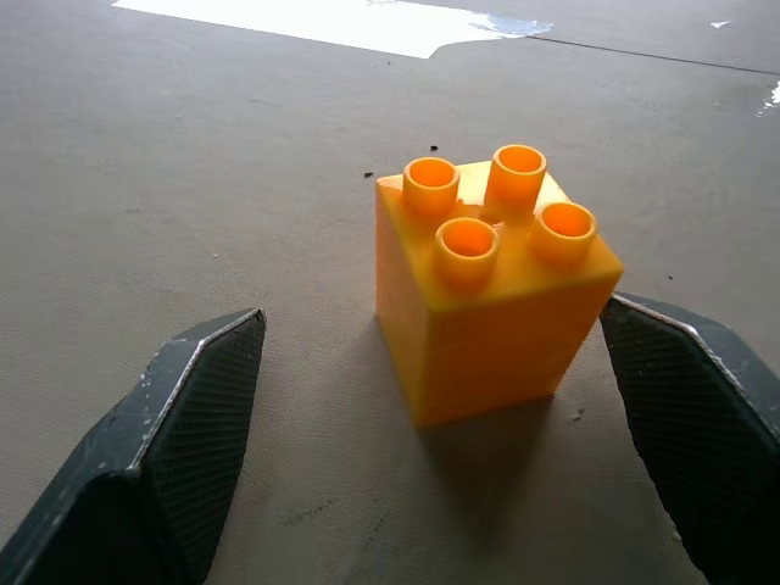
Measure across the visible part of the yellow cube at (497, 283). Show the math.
True span ≈ 4.7 cm
Edge pixels: (466, 165), (528, 398)
Apparent span = √((528 − 466)² + (398 − 165)²) = 241 px
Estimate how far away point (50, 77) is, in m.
0.188
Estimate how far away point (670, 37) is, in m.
0.228
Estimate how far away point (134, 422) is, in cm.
6.1
